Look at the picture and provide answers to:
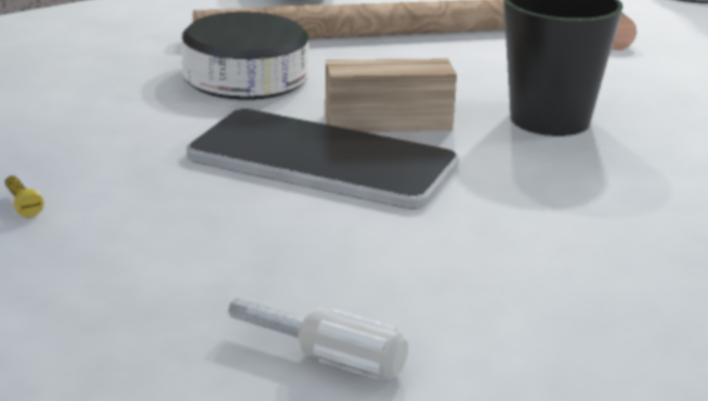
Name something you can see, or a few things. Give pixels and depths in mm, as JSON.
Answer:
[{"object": "cup", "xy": [557, 54], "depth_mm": 781}, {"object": "screwdriver", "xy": [334, 337], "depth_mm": 566}]

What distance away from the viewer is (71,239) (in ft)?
2.22

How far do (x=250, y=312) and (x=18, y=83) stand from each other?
0.35 meters

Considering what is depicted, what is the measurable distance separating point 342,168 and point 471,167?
82 millimetres

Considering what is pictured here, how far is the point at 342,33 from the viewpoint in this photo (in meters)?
0.95

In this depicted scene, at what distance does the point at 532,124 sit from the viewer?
0.81 metres

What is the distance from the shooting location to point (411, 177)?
0.74m

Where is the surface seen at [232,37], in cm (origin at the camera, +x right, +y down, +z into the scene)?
(-8.0, -10.7, 85.4)

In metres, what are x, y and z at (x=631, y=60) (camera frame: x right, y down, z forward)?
(0.206, -0.104, 0.944)

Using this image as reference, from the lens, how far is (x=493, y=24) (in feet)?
3.20

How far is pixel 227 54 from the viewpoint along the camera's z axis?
32.84 inches

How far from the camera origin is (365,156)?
0.76m

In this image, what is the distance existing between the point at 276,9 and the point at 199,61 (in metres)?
0.12

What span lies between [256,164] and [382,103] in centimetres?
10.1

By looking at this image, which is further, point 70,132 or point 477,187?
point 70,132

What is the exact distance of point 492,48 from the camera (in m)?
0.96
